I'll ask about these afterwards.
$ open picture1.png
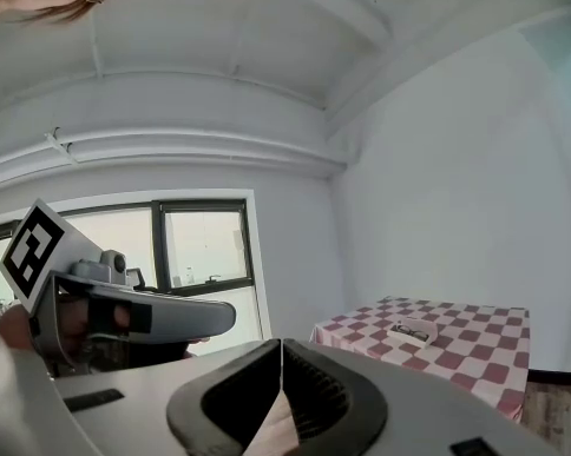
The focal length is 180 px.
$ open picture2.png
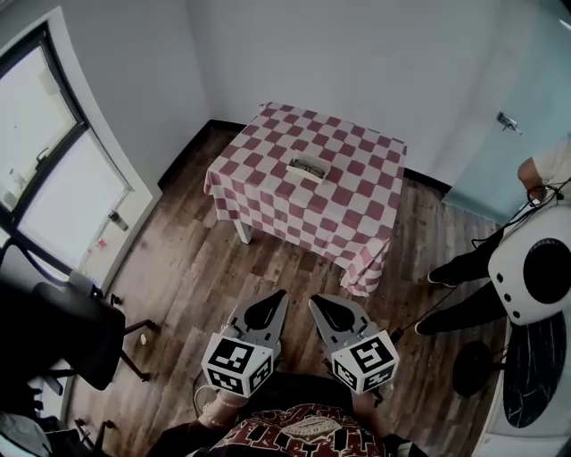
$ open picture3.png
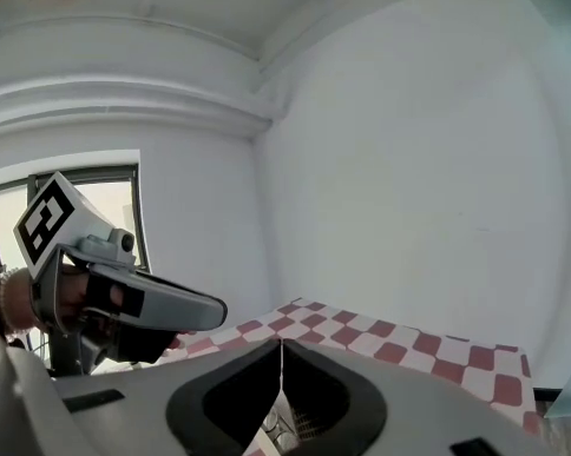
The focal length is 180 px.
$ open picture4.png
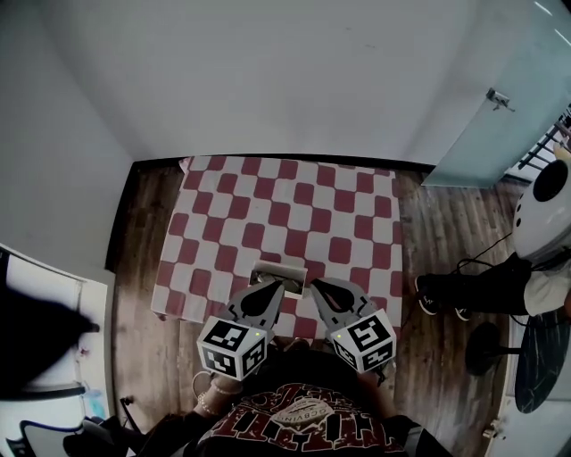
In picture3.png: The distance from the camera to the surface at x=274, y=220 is 1.64m.
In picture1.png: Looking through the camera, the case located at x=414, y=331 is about 0.50m away.
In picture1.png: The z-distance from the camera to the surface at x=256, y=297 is 1.77m.
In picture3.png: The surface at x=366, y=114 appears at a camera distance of 0.96m.
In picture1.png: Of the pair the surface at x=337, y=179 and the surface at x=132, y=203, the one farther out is the surface at x=337, y=179.
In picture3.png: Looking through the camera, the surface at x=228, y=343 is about 0.46m away.
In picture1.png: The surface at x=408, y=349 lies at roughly 0.43m from the camera.
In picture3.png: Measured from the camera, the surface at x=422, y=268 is 0.82m away.
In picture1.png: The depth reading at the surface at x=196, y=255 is 1.63m.
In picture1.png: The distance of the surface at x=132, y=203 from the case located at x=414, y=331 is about 2.21m.
